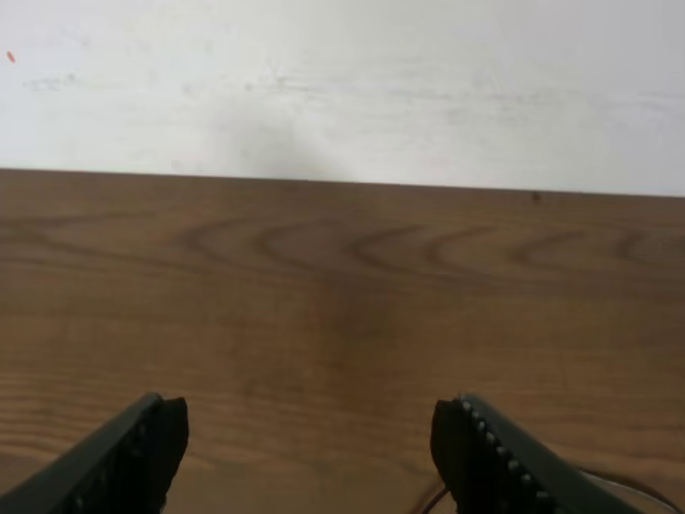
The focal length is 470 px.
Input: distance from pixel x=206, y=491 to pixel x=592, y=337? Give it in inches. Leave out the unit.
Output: 16.9
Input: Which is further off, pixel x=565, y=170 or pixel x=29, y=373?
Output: pixel x=565, y=170
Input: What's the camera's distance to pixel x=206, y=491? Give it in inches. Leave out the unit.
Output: 15.9
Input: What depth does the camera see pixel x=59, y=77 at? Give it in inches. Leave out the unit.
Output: 18.6
